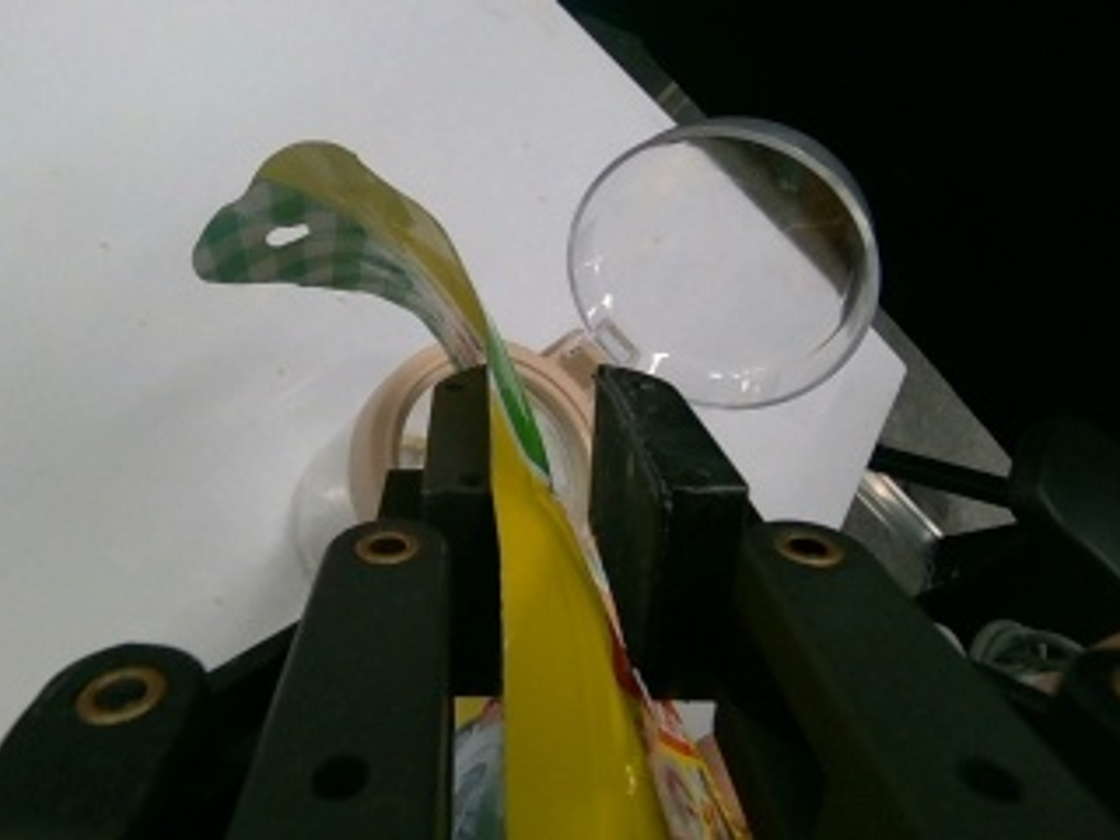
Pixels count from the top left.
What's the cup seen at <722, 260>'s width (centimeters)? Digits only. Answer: 7.7
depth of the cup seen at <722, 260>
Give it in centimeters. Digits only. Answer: 20.3
